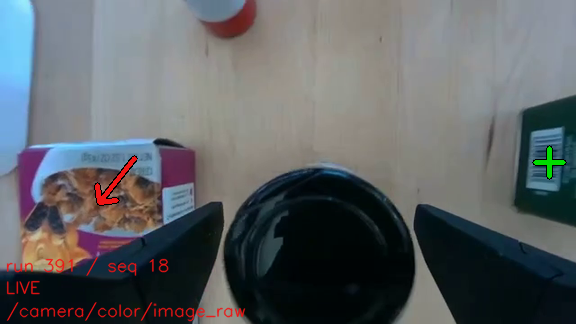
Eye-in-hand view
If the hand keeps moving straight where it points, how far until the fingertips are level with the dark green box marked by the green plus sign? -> 32 mm
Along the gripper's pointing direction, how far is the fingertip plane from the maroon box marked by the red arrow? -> 27 mm
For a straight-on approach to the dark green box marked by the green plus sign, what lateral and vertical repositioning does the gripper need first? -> 111 mm to the right / 10 mm up
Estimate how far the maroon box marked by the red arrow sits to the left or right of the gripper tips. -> 102 mm to the left
